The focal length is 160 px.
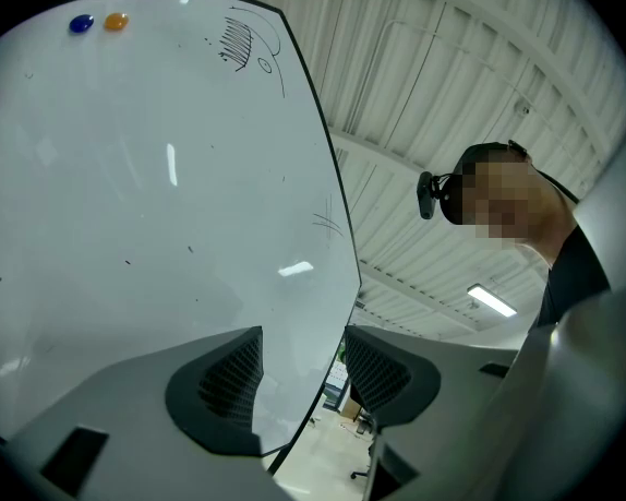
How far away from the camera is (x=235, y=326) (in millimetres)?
242

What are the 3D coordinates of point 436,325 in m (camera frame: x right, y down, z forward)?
(2.783, 1.708, 3.035)

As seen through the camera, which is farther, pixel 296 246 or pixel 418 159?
pixel 418 159

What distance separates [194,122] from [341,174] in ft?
5.942

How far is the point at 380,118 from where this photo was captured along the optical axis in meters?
1.159

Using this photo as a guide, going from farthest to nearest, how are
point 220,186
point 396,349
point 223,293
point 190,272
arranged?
1. point 223,293
2. point 220,186
3. point 190,272
4. point 396,349

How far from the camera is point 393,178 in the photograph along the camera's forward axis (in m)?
1.529

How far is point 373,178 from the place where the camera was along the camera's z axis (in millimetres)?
1625

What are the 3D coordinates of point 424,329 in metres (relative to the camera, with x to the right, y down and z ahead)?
(2.739, 1.939, 3.394)

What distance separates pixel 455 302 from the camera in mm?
2414

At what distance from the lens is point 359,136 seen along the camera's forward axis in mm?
1363

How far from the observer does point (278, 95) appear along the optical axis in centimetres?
25.1

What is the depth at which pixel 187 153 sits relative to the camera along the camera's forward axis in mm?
149

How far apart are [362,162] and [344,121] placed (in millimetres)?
444

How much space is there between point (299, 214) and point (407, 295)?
2.927 meters

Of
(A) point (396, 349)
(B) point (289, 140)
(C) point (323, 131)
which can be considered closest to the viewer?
(A) point (396, 349)

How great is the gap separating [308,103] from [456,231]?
2.129 meters

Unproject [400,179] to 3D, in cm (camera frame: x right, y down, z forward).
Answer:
(90.9, -72.7, 150.2)

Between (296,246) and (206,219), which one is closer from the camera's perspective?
(206,219)

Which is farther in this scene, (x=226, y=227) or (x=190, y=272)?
(x=226, y=227)

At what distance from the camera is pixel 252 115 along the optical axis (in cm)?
21.5

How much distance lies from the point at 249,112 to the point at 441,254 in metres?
2.523

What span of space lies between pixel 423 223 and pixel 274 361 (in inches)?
81.24
